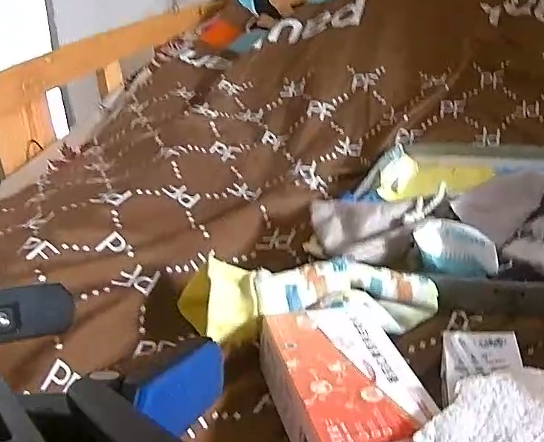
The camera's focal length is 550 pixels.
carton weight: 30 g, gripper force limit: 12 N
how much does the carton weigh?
The carton weighs 30 g.
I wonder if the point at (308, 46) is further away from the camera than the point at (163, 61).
No.
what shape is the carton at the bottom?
rectangular box
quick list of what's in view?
patterned bedding, carton, crumpled cloths, grey tray, wooden rail, gripper
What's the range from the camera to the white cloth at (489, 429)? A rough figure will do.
About 257 mm.
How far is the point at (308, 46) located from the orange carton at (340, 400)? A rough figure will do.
About 620 mm.
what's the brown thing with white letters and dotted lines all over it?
a bedspread or blanket
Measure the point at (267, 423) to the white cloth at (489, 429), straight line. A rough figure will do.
About 142 mm.
